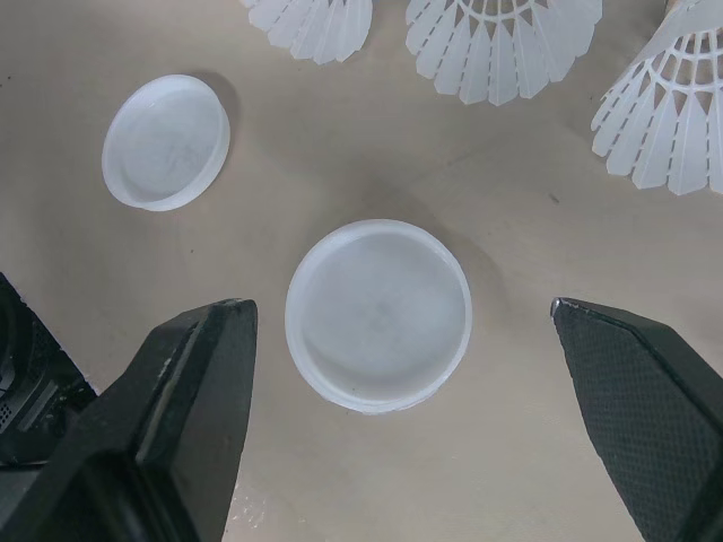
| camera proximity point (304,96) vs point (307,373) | point (307,373) |
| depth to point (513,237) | 14.1 centimeters |
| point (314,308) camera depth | 15.2 centimeters |
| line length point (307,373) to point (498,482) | 6.5 centimeters |
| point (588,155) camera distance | 14.1 centimeters |
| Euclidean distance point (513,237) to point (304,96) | 10.2 centimeters |
